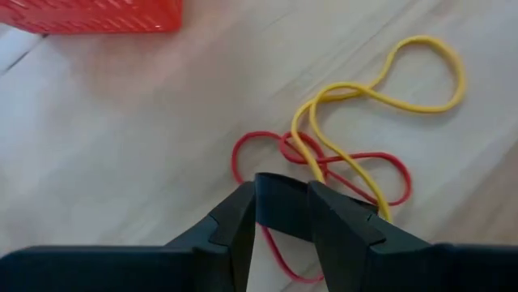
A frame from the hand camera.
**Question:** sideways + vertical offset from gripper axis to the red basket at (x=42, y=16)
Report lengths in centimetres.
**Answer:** 11.8 centimetres left and 7.2 centimetres up, then it's aligned.

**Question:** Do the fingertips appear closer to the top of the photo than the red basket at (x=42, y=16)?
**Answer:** No.

